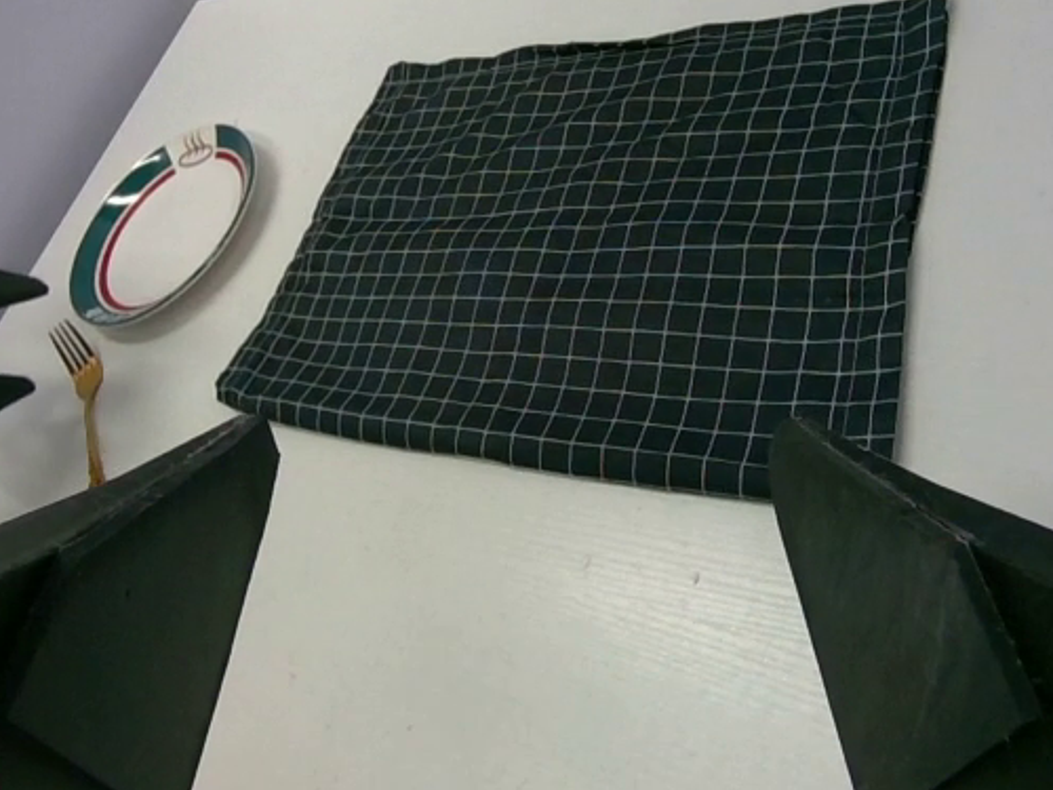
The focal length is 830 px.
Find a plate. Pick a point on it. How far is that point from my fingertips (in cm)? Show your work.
Where the fingertips would meet: pixel (517, 431), depth ≈ 14.9 cm
Plate: pixel (156, 232), depth ≈ 70.8 cm
Forward = object depth - fingertip depth = 70.8 - 14.9 = 55.9 cm
Right of the fingertips ≈ -30.8 cm
Down from the fingertips ≈ -9.1 cm
Straight-line distance = √(forward² + right² + down²) = √(55.9² + (-30.8)² + (-9.1)²) = 64.5 cm
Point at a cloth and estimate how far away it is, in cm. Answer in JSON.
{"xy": [588, 260], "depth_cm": 46.9}
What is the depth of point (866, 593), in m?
0.10
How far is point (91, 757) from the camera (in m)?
0.09
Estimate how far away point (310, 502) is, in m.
0.48
